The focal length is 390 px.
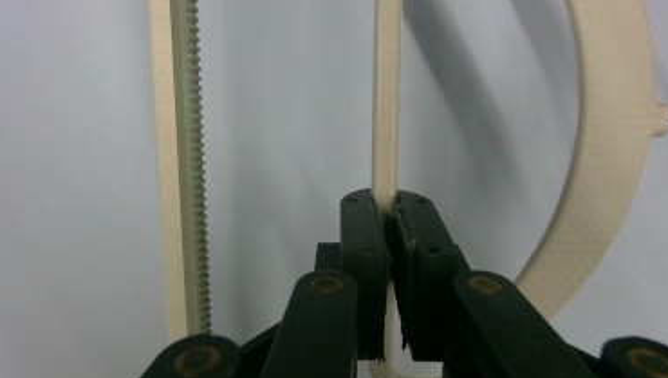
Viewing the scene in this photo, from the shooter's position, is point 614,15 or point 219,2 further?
point 219,2

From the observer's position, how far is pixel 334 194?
0.137 metres

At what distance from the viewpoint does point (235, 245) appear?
0.449ft

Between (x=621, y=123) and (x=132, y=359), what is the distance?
0.528ft

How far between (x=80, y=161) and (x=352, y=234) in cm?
10.5

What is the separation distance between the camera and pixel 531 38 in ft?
0.449

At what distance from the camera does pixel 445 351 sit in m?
0.074

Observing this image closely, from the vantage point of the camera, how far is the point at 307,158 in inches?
5.36

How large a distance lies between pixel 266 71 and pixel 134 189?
6.0cm

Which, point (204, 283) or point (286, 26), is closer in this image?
point (204, 283)

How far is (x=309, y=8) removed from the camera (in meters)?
0.134

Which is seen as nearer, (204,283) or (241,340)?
(204,283)

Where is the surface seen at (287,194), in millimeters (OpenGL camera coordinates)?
(-16, -2, -137)

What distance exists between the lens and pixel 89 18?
0.431ft

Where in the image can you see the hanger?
(383, 91)

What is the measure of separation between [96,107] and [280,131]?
0.200 feet

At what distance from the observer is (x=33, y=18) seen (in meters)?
0.131

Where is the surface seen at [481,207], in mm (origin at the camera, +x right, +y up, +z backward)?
(53, -7, -139)
